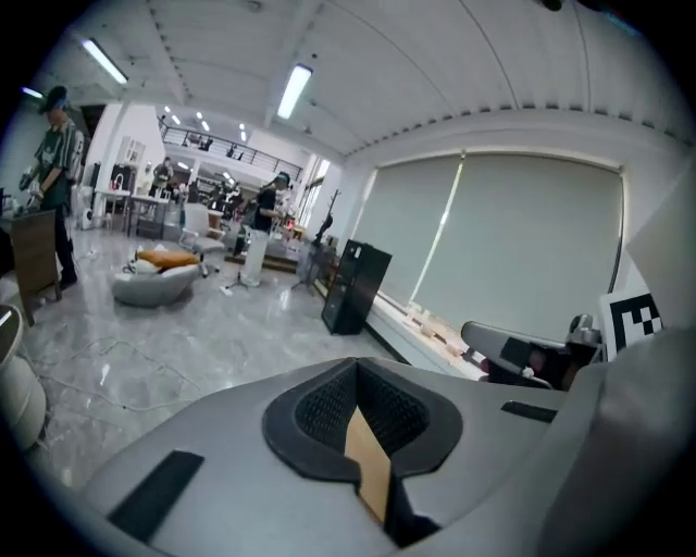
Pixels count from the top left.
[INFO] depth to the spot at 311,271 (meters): 2.69
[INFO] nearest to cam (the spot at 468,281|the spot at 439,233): spot at 468,281
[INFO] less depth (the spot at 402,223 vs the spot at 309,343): spot at 309,343
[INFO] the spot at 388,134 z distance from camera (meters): 2.10
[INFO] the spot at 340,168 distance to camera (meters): 3.41
